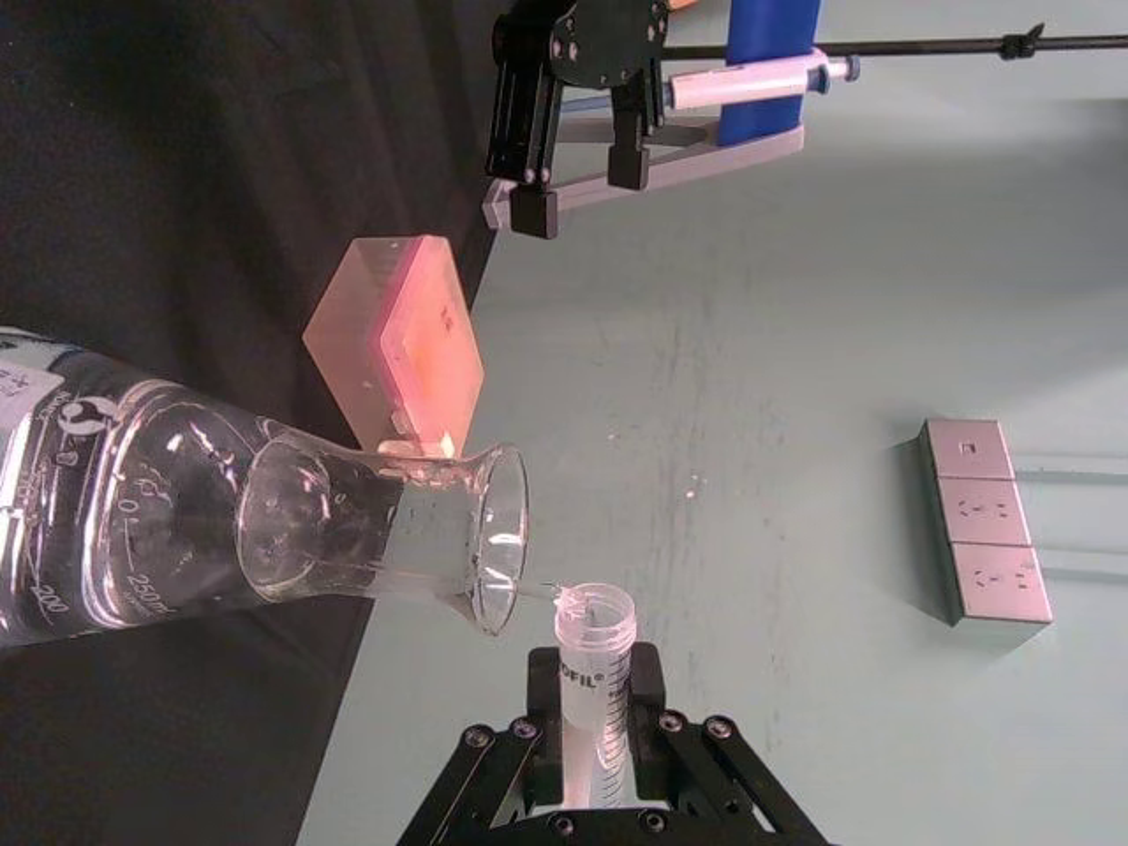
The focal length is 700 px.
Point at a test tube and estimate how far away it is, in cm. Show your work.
Location: (596, 630)
Edge pixels: (561, 696), (626, 696)
Apparent size = 626 - 561 = 65 px
Real size ~ 1.4 cm
Distance from the camera = focal length * real size / apparent size = 700 * 1.4 / 65 = 15.1 cm
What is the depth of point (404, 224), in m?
0.45
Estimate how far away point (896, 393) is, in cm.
91.2
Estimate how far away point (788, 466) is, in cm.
86.4
